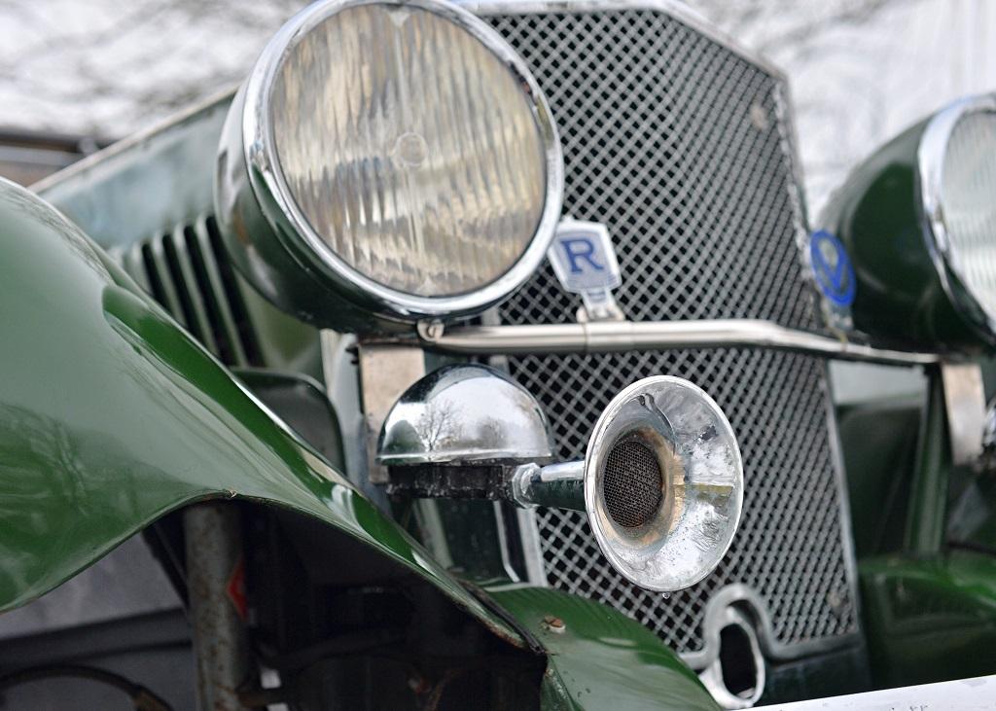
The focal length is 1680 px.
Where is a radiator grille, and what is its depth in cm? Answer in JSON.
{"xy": [689, 259], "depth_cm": 134.3}
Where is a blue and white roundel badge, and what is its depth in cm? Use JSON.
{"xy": [832, 267], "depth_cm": 142.8}
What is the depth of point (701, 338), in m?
1.27
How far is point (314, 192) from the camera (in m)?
1.09
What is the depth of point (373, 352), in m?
1.16
